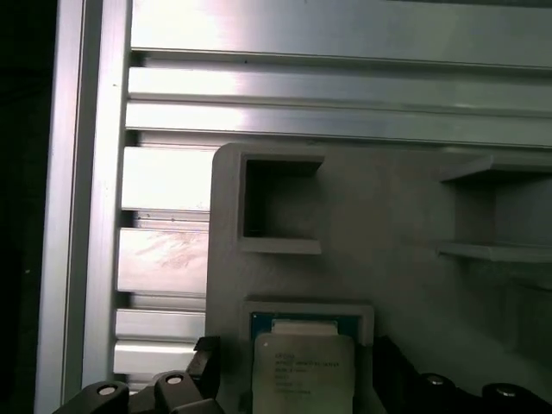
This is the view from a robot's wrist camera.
nearer the camera? the cpu seen at (x=303, y=366) or the slats seen at (x=164, y=180) Between the cpu seen at (x=303, y=366) and the slats seen at (x=164, y=180), the one closer to the camera is the cpu.
Estimate the camera's range to the tray seen at (x=389, y=223). Use inches. The tray seen at (x=389, y=223) is at a depth of 6.3 in.
Tell me how wide the slats seen at (x=164, y=180) is. Use inches. The slats seen at (x=164, y=180) is approximately 1.2 in in width.
